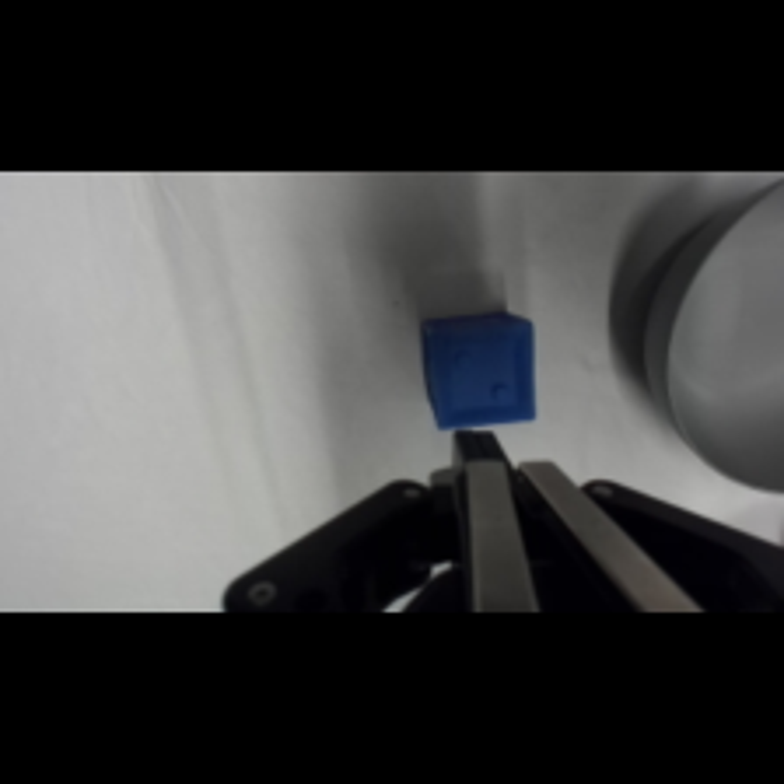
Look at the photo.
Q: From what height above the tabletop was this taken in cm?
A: The camera is at 27.9 centimeters.
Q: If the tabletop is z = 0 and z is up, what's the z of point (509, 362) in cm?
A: It's 4.8 centimeters up.
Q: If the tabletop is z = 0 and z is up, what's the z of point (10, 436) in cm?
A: It's 0.0 centimeters up.
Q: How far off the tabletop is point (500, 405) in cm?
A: Its height is 4.8 centimeters.
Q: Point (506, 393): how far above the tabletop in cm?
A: It's 4.9 centimeters up.
